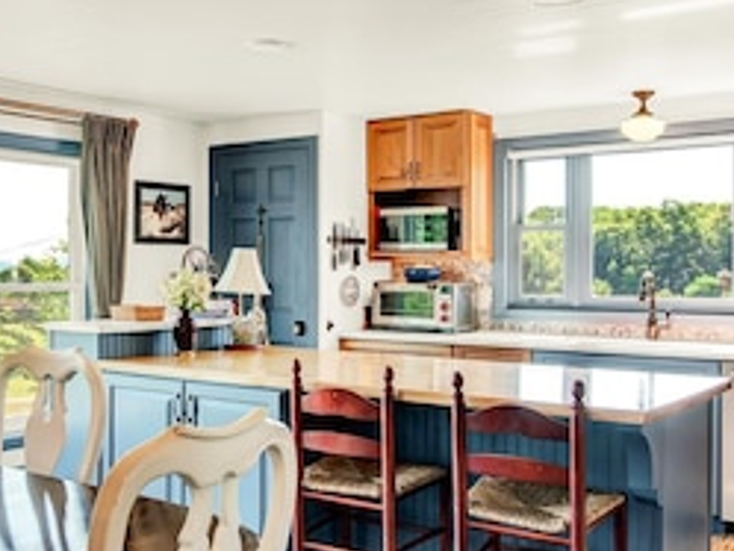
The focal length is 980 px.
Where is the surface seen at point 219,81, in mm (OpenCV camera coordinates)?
(-789, -1026, 5103)

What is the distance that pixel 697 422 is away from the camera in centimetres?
357

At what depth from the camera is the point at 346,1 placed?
143 inches

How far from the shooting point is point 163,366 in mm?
4027

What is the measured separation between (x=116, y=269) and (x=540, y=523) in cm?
328

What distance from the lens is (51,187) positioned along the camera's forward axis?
5.51 meters

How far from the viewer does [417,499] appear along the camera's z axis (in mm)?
3607

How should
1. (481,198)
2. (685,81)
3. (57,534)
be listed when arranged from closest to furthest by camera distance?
(57,534) < (685,81) < (481,198)

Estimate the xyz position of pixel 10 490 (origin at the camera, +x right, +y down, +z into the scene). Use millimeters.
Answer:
(-885, 533, 2338)

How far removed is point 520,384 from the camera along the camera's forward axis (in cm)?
343

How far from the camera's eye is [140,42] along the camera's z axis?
4.21 m

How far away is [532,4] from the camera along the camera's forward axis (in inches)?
147

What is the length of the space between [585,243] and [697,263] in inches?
26.3

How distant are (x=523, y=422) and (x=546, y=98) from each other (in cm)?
329

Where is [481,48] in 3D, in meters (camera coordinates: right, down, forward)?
(0.49, -1.01, 4.48)

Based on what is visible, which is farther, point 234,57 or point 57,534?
point 234,57

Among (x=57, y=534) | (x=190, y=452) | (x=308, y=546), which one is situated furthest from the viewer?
(x=308, y=546)

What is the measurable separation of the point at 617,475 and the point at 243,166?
372cm

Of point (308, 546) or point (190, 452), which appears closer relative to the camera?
point (190, 452)

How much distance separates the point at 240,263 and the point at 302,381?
4.94ft

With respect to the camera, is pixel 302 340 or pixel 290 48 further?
pixel 302 340

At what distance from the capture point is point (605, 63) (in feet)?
16.0

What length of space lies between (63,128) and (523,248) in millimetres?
3044
